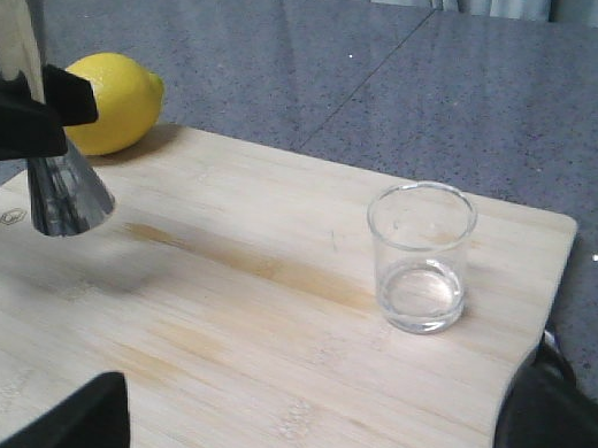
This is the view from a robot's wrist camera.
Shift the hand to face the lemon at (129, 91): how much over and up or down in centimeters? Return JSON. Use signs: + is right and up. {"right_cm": -13.3, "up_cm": 4.1}
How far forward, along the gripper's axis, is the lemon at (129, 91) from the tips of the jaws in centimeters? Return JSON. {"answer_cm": 30.8}
